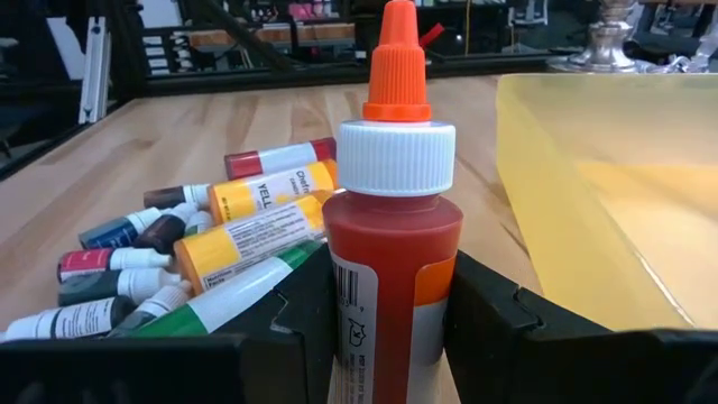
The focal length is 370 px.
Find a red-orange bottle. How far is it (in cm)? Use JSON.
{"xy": [393, 223], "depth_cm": 7.7}
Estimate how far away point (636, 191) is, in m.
0.24
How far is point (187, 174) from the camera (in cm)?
29.3
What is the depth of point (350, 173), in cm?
8.0
